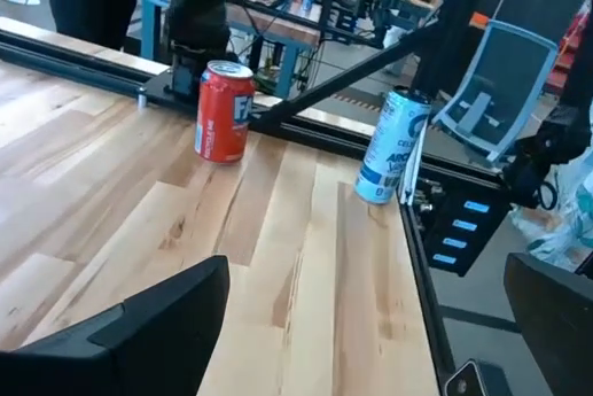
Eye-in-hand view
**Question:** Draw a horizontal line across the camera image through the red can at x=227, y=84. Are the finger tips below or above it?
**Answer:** Below.

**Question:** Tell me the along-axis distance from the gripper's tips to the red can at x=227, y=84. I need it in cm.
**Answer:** 36.8 cm.

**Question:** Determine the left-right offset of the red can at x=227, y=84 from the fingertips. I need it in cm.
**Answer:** 13.7 cm to the left.

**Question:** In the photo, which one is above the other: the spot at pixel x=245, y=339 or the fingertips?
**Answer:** The fingertips.

